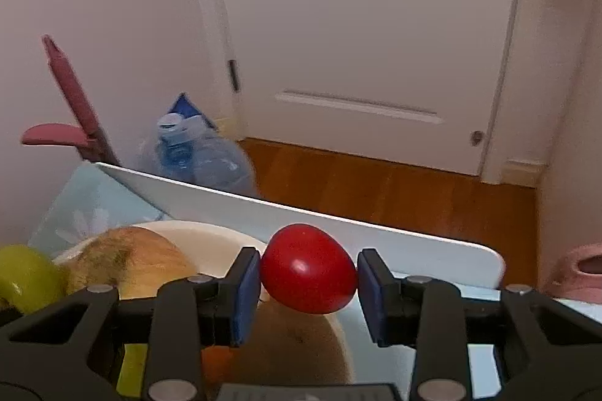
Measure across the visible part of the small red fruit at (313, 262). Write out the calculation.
True size ~ 2.6 cm
Edge pixels: (291, 309), (328, 234)
Size in the image = sqrt((328 - 291)**2 + (309 - 234)**2) = 84 px
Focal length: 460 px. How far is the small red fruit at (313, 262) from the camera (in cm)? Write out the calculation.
Distance from the camera = focal length * true size / size in the image = 460 * 2.6 / 84 = 14.2 cm
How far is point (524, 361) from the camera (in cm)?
6.5
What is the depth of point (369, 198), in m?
1.31
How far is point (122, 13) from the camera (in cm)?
91.9
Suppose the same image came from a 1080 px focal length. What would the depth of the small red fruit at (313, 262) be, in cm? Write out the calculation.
Distance from the camera = focal length * true size / size in the image = 1080 * 2.6 / 84 = 33.4 cm
